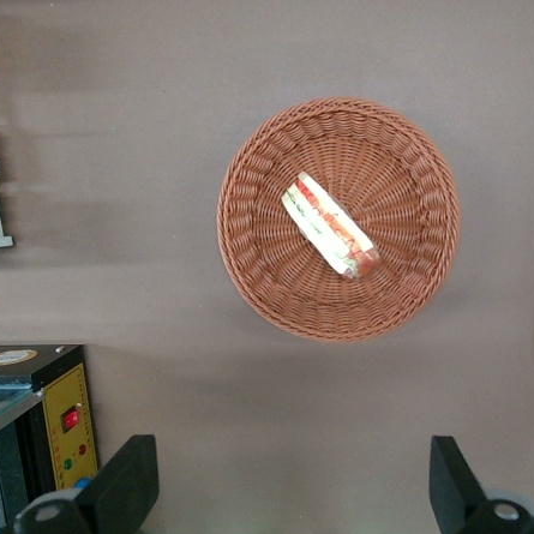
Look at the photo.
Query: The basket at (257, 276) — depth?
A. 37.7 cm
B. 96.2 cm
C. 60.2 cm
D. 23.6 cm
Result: C
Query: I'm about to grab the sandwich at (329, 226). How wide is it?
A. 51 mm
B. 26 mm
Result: A
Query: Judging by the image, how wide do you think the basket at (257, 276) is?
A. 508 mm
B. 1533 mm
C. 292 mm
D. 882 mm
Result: C
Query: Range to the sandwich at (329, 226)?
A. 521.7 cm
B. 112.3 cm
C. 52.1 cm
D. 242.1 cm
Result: C
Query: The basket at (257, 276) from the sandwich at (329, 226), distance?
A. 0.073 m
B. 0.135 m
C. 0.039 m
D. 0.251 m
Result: B
